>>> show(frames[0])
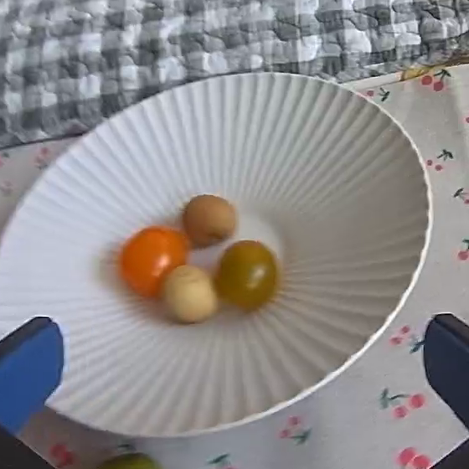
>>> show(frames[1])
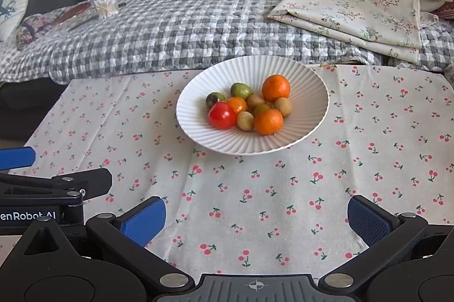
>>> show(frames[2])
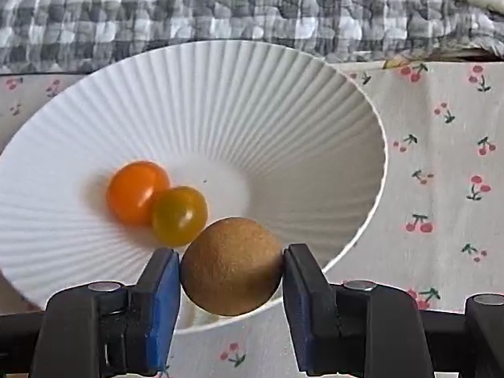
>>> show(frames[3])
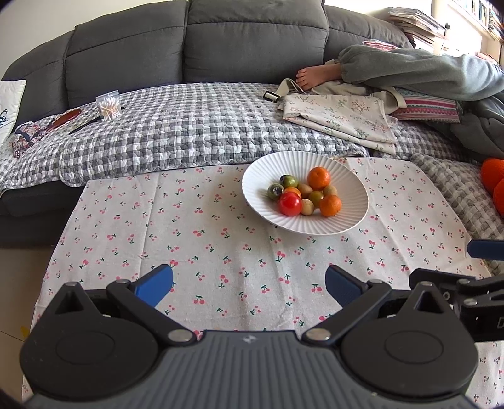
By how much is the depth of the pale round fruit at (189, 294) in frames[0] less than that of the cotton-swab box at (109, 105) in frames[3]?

253 mm

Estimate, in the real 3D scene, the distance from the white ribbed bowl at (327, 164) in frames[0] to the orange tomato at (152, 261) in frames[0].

99 mm

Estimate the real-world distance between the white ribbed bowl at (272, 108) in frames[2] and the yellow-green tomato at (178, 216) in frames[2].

94 mm

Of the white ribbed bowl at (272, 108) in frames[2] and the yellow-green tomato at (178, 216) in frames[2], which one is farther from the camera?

the white ribbed bowl

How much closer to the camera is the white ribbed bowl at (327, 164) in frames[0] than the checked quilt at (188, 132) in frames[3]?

166 mm

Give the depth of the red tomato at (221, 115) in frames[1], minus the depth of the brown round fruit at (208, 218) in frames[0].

62 mm

